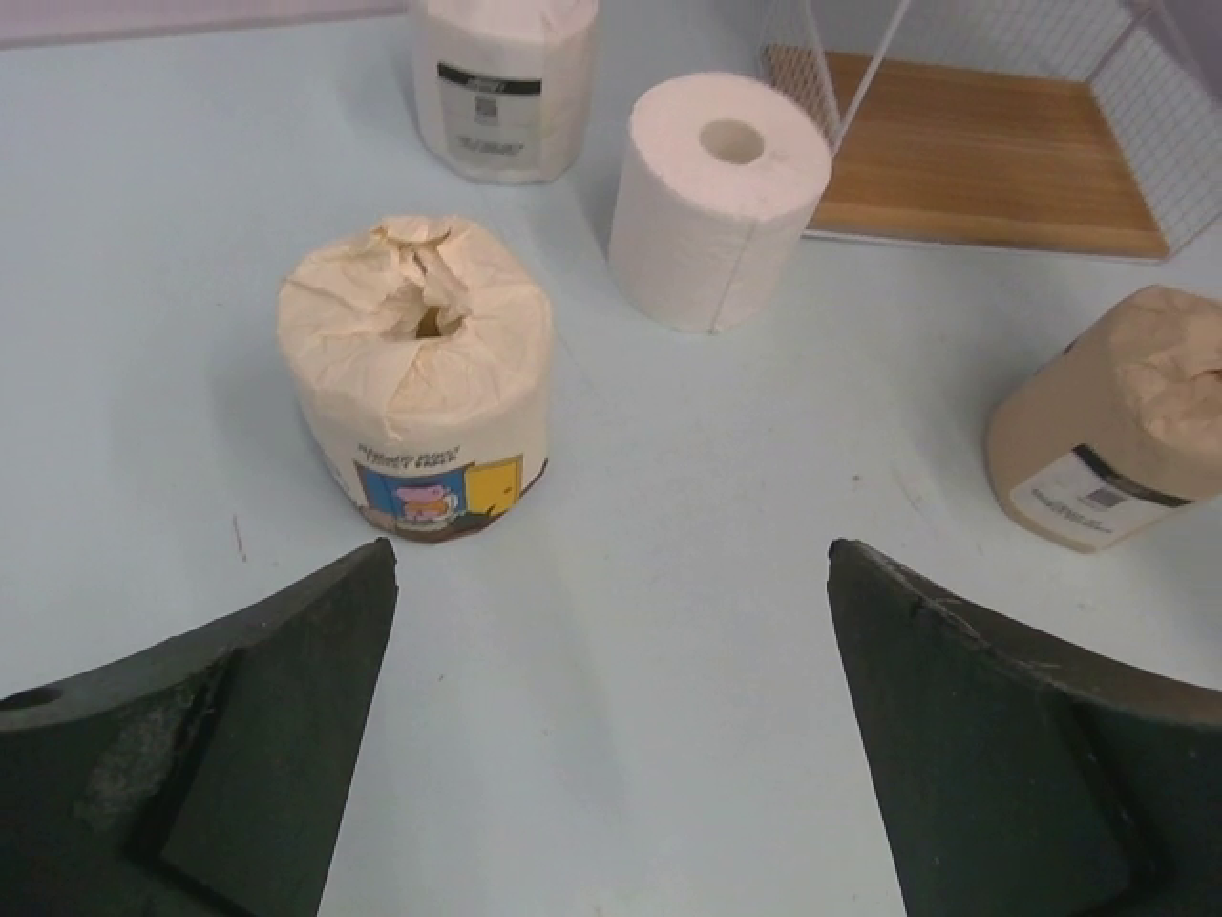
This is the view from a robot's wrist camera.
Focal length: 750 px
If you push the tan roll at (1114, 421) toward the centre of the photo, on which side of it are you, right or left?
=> right
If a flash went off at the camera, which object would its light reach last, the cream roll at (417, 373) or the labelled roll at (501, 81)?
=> the labelled roll
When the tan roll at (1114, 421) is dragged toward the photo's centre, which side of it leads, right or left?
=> left
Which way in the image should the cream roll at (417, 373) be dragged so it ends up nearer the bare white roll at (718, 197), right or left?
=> right
